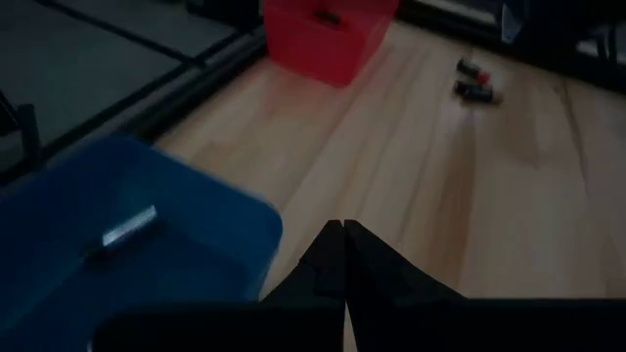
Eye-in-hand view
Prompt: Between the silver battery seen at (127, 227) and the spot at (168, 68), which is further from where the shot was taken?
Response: the spot at (168, 68)

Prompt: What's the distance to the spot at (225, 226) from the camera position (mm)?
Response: roughly 201 millimetres

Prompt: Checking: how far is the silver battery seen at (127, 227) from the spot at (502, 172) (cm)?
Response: roughly 33.7 centimetres

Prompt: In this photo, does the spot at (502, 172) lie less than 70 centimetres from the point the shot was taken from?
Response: yes

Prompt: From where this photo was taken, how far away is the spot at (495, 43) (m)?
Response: roughly 0.508 metres

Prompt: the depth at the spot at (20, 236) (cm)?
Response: roughly 17.1 centimetres

